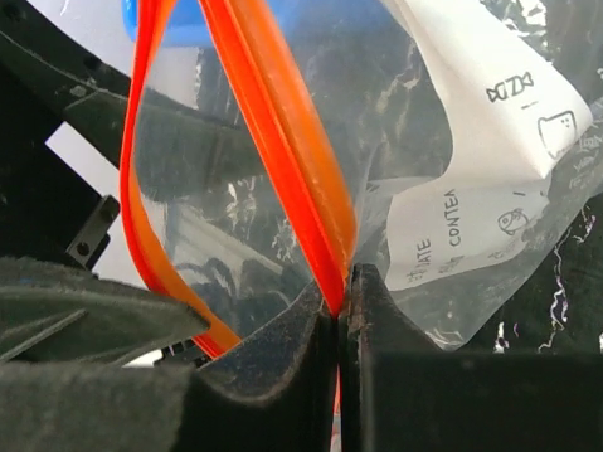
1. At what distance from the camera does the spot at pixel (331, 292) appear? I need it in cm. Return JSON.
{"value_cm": 12.2}
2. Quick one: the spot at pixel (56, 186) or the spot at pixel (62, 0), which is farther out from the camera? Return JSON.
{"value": "spot at pixel (62, 0)"}
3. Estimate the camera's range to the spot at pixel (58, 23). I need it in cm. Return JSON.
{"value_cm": 66.0}
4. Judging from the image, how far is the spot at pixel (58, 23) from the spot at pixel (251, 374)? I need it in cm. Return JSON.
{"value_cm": 69.1}
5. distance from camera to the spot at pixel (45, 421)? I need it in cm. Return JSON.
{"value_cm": 3.4}
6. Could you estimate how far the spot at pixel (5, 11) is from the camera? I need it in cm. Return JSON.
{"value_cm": 21.9}
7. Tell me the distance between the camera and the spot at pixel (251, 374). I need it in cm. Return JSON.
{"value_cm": 7.8}
